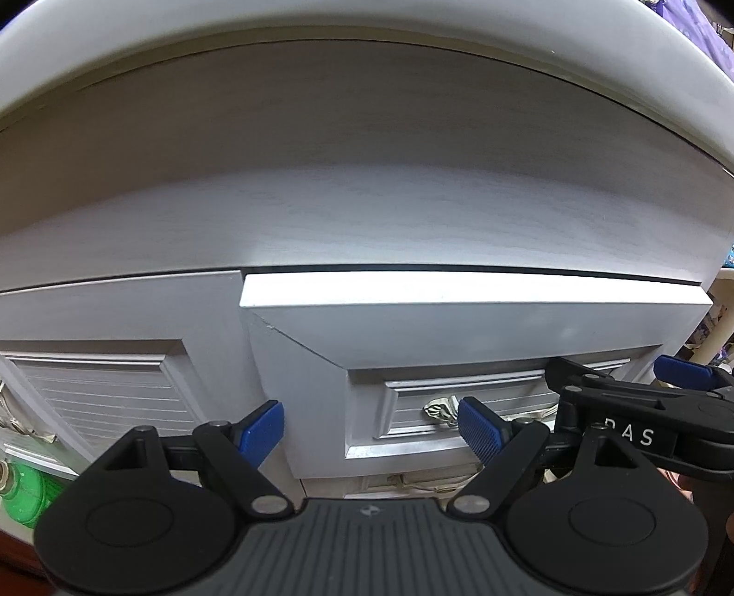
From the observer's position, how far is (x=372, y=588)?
38mm

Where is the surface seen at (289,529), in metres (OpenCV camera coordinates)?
(-0.014, 0.041, 0.051)

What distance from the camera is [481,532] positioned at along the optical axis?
0.161 ft

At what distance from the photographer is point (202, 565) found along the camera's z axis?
0.125 feet

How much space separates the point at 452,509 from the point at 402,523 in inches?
0.43

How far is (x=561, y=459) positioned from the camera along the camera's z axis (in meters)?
0.084

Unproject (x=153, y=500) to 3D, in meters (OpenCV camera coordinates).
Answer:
(-0.044, 0.040, 0.051)

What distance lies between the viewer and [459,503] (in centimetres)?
5.8

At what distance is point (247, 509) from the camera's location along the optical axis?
56 mm

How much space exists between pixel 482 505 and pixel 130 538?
0.068 m

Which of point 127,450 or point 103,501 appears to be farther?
point 127,450

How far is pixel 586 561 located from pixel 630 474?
1.24 inches

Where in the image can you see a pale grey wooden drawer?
(461, 316)

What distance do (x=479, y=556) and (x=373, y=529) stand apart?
20 millimetres

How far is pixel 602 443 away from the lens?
7.5 centimetres

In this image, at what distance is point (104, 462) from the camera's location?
61 millimetres
